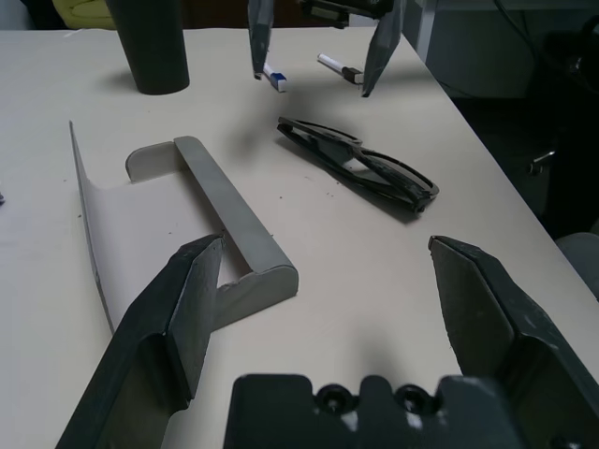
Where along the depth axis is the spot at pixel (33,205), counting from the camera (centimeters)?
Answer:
26.6 cm
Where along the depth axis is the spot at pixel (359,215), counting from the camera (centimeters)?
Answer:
24.6 cm
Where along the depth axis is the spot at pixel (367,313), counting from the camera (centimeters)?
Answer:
18.3 cm
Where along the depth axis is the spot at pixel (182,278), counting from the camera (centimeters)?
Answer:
9.5 cm
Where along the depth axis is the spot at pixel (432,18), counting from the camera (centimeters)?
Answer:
133.5 cm
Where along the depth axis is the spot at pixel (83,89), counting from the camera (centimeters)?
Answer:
46.7 cm
